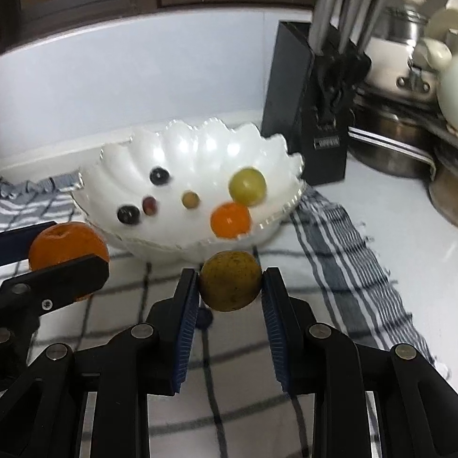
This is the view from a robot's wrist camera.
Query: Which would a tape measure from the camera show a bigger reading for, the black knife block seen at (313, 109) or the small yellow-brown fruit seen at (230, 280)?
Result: the black knife block
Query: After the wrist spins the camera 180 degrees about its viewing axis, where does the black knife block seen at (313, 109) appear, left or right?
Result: left
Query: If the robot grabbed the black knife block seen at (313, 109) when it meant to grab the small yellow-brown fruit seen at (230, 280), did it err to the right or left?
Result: right
